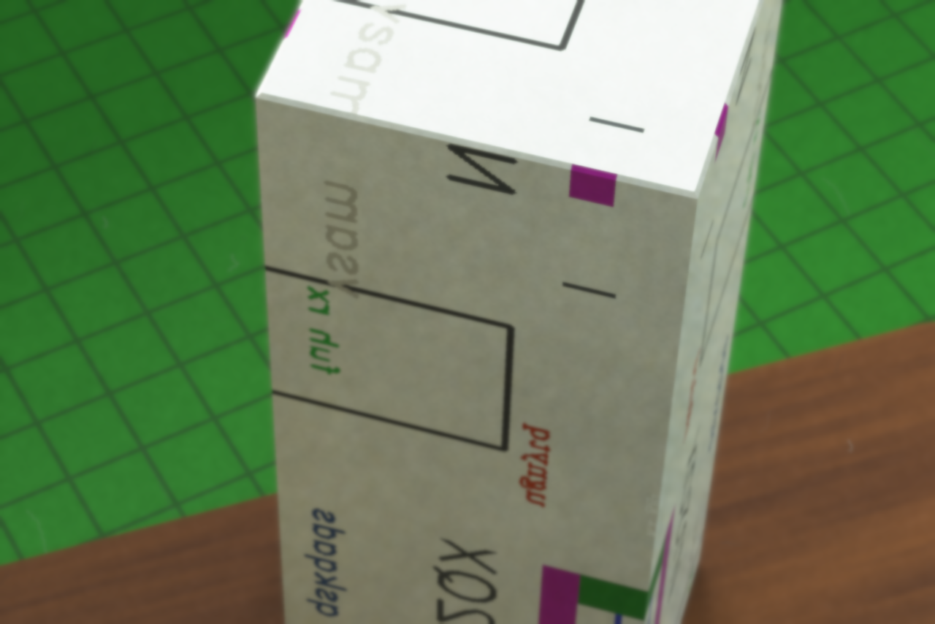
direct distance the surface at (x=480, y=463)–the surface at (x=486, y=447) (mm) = 5
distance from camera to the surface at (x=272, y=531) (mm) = 635
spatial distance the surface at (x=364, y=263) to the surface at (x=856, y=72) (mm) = 312
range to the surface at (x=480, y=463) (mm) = 497
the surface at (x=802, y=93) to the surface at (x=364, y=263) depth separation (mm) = 273
